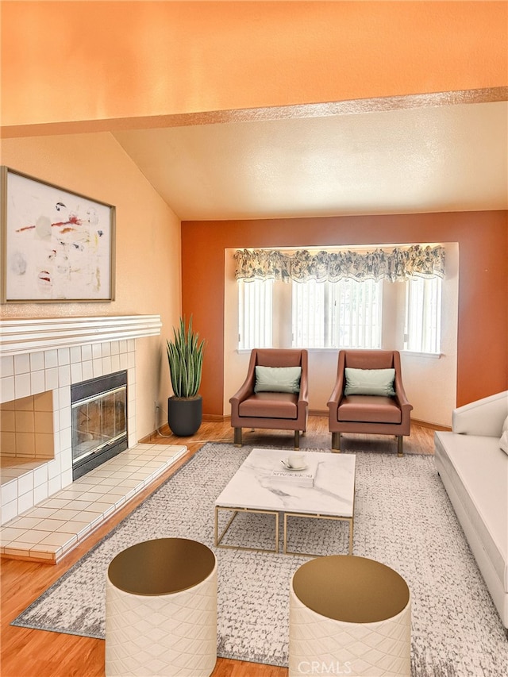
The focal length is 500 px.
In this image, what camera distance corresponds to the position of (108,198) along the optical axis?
4.32 metres

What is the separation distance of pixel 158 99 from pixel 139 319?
2672 mm

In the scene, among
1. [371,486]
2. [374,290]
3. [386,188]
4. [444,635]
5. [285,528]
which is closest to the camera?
[444,635]

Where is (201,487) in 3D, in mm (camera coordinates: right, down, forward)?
(-414, 1171, 3924)

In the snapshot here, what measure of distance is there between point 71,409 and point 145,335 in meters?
1.05

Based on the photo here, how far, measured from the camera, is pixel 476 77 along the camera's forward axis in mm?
1756

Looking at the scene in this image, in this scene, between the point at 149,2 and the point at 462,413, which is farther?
the point at 462,413

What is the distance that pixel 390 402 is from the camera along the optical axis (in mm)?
5000

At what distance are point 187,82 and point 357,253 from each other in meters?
4.56

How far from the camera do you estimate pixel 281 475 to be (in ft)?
10.9

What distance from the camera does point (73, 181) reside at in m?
3.79

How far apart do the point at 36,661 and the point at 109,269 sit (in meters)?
3.01

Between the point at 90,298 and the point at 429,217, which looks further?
the point at 429,217

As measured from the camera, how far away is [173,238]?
5902 mm

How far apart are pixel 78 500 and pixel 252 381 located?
247 cm

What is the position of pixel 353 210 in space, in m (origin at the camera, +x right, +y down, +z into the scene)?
(1.12, -1.44, 5.63)

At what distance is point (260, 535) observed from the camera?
315 cm

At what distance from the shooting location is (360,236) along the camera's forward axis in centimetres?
577

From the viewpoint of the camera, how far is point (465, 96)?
184 cm

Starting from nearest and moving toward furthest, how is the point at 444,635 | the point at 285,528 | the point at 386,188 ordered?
the point at 444,635 < the point at 285,528 < the point at 386,188

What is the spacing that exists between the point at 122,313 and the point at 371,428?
2.58 meters

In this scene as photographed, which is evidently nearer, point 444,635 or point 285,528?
point 444,635

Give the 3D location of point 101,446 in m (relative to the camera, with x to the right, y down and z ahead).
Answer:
(-1.31, 0.93, 4.30)
